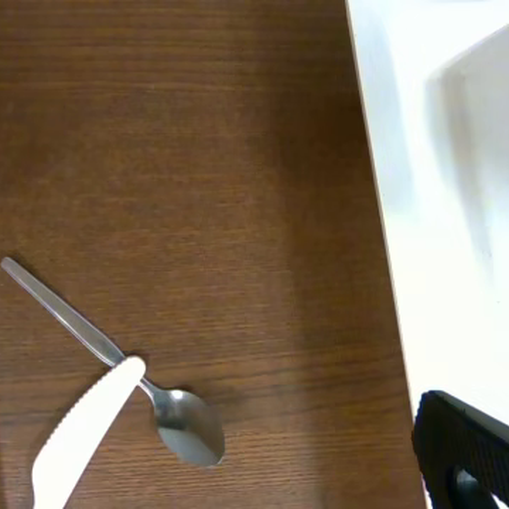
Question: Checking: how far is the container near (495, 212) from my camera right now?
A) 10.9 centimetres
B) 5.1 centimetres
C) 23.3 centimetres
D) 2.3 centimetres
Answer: C

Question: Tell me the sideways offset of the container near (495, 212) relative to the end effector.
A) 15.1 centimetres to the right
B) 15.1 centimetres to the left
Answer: A

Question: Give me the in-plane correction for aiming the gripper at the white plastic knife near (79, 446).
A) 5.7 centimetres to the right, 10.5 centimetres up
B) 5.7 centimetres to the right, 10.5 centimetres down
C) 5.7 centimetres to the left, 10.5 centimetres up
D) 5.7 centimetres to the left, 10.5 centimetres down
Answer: D

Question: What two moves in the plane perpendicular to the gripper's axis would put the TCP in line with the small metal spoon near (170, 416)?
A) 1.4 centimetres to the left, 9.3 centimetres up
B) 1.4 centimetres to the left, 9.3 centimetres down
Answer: B

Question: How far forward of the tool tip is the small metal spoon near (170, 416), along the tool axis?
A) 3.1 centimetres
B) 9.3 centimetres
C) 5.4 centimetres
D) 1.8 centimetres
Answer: B

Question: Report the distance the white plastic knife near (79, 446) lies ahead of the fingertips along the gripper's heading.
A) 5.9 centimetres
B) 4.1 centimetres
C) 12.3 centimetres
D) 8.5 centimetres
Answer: D

